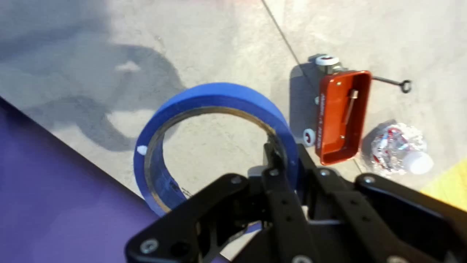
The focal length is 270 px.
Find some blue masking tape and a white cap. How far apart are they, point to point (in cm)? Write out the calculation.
Blue masking tape: at (218, 90), depth ≈ 14.0 cm
White cap: at (419, 163), depth ≈ 31.4 cm
Offset in the image plane ≈ 23.1 cm
Depth offset = 31.4 - 14.0 = 17.4 cm
Straight-line distance = √(offset in the image plane² + depth offset²) = √(23.1² + 17.4²) = 28.9 cm
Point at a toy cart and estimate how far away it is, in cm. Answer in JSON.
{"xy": [344, 117], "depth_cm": 29.3}
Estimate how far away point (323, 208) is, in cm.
11.0
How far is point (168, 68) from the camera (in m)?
0.246
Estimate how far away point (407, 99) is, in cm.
33.6
